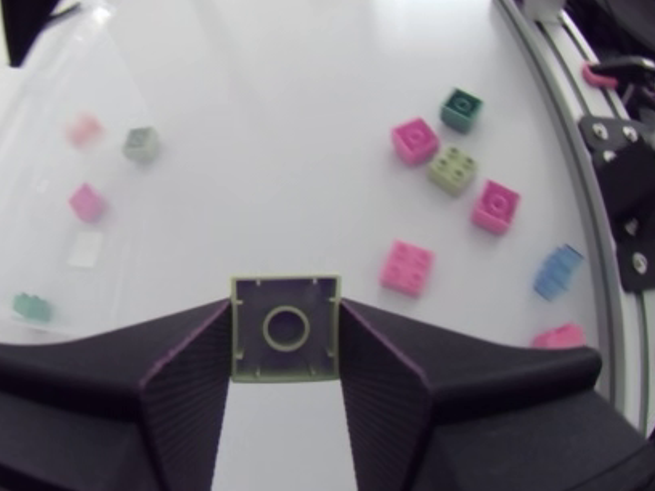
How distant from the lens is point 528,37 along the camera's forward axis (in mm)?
314

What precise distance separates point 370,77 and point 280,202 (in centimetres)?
17.1

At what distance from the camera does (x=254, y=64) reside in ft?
1.278

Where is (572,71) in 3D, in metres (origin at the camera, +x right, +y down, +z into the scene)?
(0.257, -0.166, 0.278)

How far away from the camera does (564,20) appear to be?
12.03 inches

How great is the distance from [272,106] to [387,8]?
8.80 inches

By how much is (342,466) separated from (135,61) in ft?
1.871

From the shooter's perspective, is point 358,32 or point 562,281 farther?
point 358,32

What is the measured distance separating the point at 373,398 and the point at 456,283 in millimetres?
211

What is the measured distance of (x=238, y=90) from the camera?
1.227ft

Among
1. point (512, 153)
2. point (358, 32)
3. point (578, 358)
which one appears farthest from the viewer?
point (358, 32)

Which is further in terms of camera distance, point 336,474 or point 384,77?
point 384,77

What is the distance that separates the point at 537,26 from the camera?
31.3cm

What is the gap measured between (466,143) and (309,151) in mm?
146

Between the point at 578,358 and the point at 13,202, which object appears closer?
the point at 578,358

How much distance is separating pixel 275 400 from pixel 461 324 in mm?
144

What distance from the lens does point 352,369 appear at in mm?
87

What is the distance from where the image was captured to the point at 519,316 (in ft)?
0.803

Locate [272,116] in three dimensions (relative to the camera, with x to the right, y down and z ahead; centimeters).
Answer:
(-5.5, -13.1, 35.1)

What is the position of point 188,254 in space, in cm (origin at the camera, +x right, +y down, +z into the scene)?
(-12.0, 0.9, 30.1)

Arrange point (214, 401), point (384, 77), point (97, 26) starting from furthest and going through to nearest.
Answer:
point (384, 77) → point (97, 26) → point (214, 401)

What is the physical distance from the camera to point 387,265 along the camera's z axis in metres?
0.256

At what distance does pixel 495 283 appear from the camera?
257 mm
